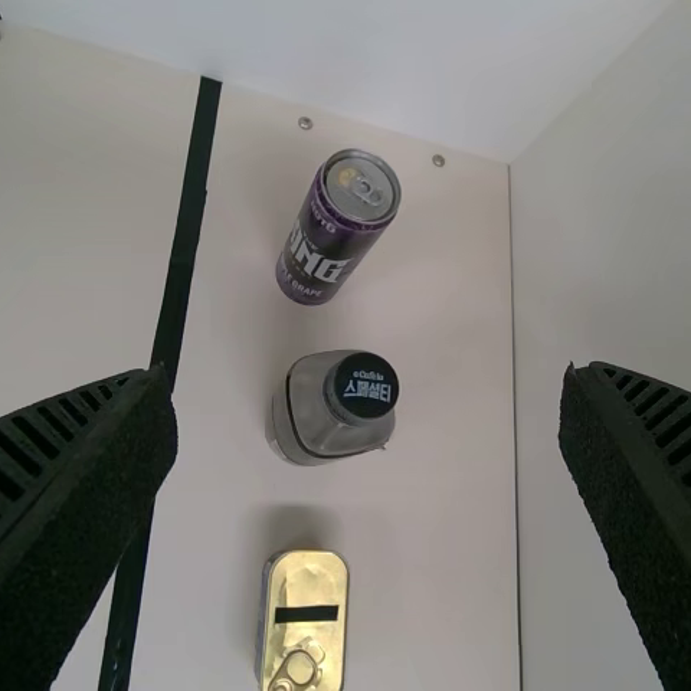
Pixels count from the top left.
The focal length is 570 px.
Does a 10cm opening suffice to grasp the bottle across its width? Yes
